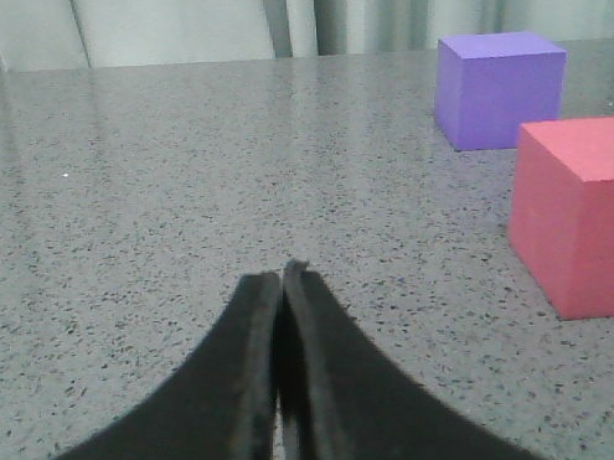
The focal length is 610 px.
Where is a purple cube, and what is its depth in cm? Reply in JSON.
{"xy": [498, 79], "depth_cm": 36.3}
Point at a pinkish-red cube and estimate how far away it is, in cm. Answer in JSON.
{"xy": [592, 211], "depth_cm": 21.3}
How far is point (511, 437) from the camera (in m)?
0.185
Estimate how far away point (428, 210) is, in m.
0.317
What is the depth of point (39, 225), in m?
0.329
